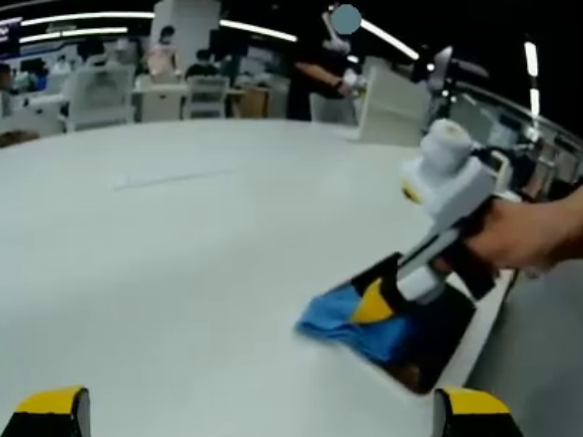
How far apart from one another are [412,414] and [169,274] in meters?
0.296

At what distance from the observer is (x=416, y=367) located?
264 mm

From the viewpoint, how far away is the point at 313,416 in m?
0.204

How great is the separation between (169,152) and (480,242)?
2.382 ft

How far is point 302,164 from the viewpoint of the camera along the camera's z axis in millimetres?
823

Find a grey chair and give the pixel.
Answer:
(559, 352)

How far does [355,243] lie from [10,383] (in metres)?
0.483

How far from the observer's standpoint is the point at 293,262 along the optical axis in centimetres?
39.4

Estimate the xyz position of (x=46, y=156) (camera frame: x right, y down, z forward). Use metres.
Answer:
(-0.661, -0.201, 0.623)

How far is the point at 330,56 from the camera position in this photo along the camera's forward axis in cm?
167.7

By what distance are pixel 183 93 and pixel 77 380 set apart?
3.222 metres

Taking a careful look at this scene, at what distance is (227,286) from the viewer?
32.5cm

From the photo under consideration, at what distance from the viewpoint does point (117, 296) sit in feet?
0.890

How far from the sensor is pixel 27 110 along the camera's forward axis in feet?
5.717

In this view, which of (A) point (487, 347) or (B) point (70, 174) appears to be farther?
(B) point (70, 174)

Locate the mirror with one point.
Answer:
(430, 334)

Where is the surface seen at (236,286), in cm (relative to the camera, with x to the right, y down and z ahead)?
(-6.1, 7.5, 32.8)

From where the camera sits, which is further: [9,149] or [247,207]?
[9,149]

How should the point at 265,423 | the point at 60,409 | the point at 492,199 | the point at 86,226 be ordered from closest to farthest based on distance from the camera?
1. the point at 60,409
2. the point at 265,423
3. the point at 492,199
4. the point at 86,226
